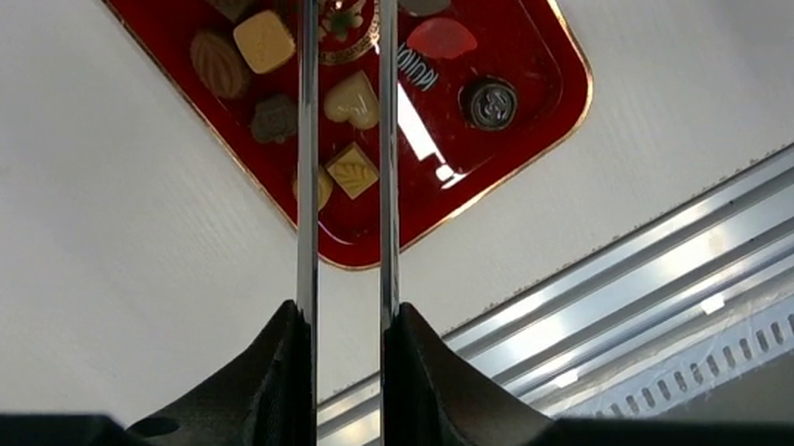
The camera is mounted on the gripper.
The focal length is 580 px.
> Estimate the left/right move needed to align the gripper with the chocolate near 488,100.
That's 68 millimeters to the right.
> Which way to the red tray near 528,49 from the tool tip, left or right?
Right for the red tray near 528,49.
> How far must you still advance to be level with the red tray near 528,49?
Still 181 millimeters.
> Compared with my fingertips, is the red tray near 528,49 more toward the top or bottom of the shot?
The red tray near 528,49 is closer to the top edge than the fingertips.
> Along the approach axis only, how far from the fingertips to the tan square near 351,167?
139 millimeters or so.
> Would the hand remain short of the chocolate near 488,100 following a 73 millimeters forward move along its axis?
yep
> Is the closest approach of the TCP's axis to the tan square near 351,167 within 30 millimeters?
nope
